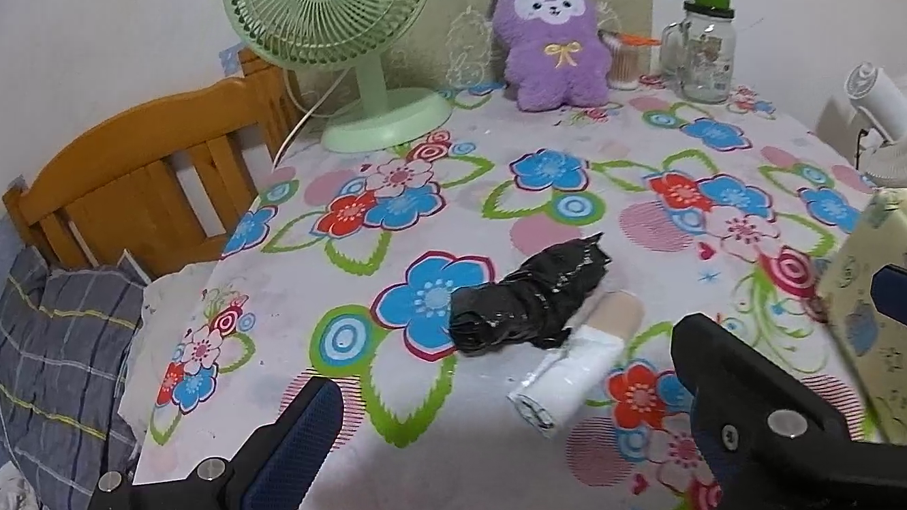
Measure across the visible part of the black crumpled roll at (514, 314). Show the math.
Physical size ≈ 9.7 cm
Endpoints: (454, 343), (606, 272)
Size in the image = √((606 − 454)² + (343 − 272)²) = 168 px
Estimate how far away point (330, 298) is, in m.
0.275
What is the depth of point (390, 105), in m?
0.502
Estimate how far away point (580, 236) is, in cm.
30.9
